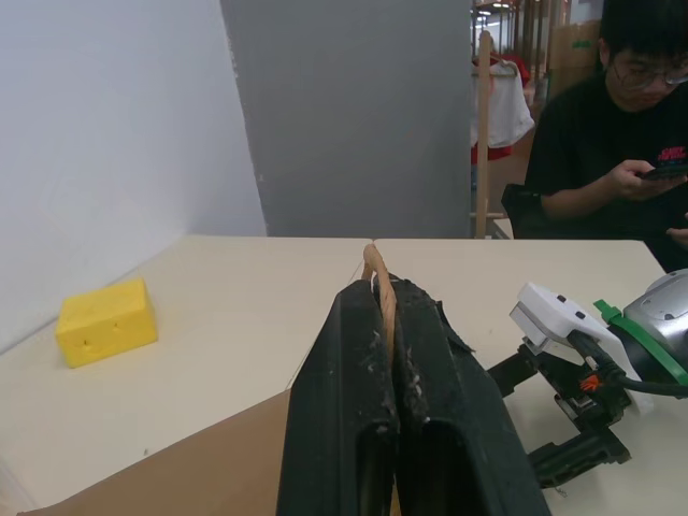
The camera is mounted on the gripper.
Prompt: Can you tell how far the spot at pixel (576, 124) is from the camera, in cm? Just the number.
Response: 90.8

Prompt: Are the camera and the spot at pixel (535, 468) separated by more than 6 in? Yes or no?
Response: yes

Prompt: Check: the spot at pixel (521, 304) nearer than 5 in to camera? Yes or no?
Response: no

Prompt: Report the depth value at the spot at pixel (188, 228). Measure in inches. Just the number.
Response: 33.0

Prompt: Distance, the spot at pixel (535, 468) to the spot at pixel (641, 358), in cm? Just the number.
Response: 8.9

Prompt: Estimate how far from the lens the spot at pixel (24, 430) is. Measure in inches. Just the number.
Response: 16.0

